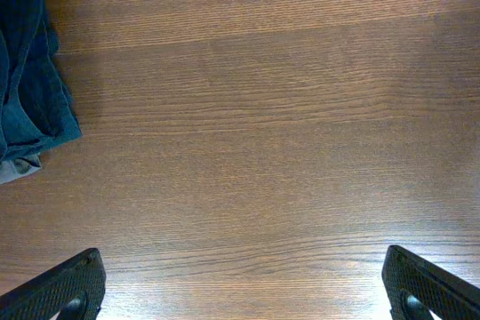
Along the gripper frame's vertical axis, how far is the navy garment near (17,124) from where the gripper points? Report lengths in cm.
Down 2.1 cm

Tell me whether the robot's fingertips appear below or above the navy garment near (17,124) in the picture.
Below

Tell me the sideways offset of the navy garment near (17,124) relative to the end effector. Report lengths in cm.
Left 22.8 cm

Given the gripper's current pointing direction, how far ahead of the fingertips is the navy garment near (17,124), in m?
0.201 m

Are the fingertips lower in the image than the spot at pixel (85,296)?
No

